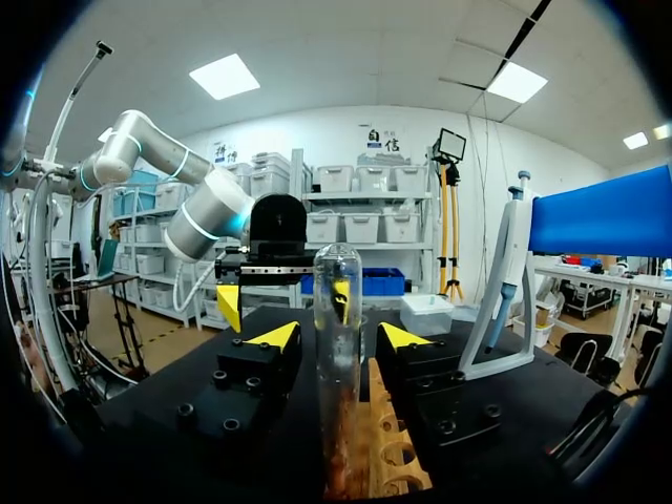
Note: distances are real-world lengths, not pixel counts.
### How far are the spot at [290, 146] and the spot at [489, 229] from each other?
I'd say 2.55 m.

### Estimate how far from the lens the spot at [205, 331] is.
I'd estimate 1.94 m.

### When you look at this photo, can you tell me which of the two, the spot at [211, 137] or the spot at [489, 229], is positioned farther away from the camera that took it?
The spot at [211, 137].

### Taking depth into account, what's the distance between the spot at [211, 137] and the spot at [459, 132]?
Roughly 3.34 m.

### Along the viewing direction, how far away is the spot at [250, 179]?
Close to 1.91 m.

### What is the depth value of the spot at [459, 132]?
It's 2.20 m away.

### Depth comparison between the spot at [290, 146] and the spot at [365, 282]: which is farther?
Probably the spot at [290, 146].

